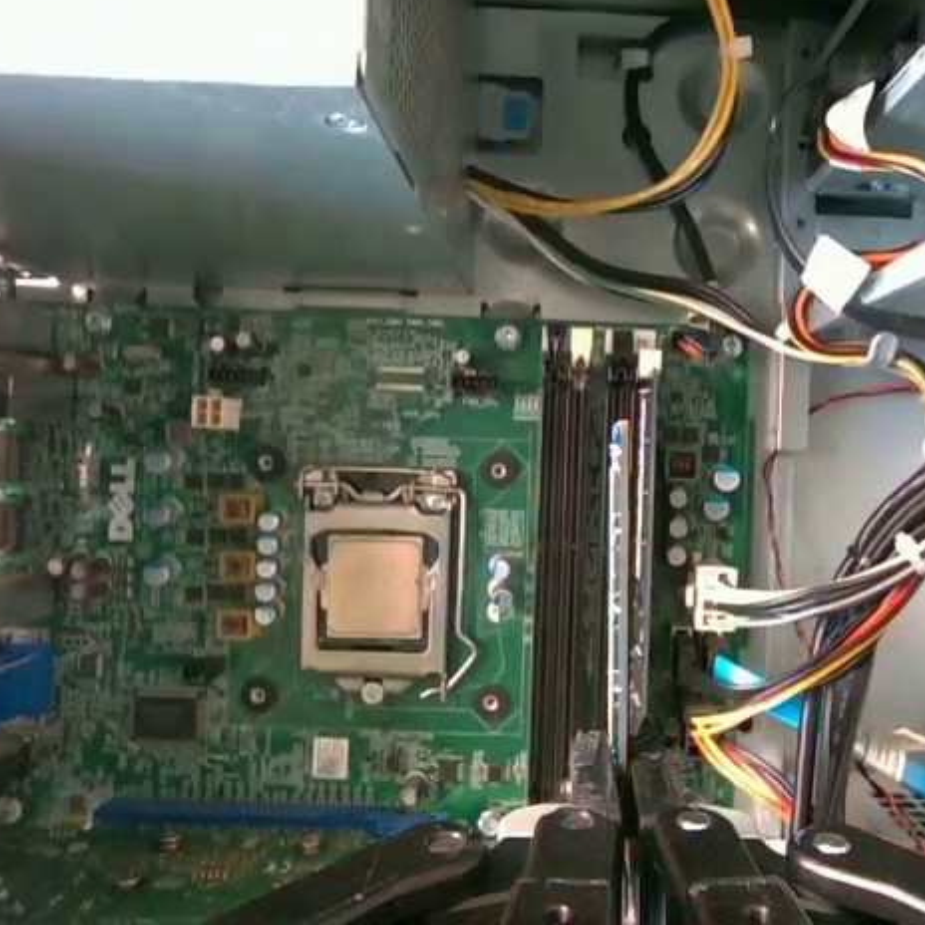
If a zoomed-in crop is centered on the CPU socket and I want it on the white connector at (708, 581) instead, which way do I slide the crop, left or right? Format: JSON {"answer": "right"}
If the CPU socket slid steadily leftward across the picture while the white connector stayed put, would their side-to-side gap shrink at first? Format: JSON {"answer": "no"}
